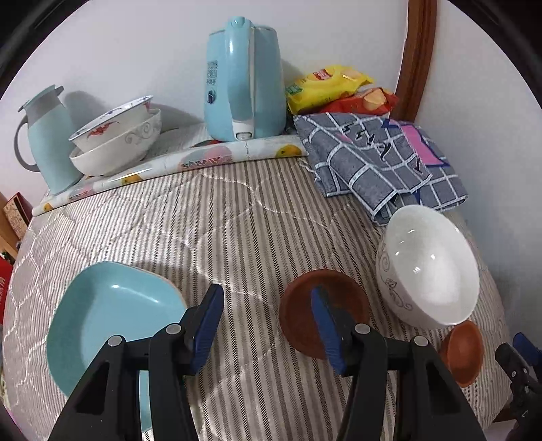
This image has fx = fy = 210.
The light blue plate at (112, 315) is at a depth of 6.0 inches.
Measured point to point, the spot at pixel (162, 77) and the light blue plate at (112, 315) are 17.3 inches apart.
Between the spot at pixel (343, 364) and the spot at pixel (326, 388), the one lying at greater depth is the spot at pixel (326, 388).
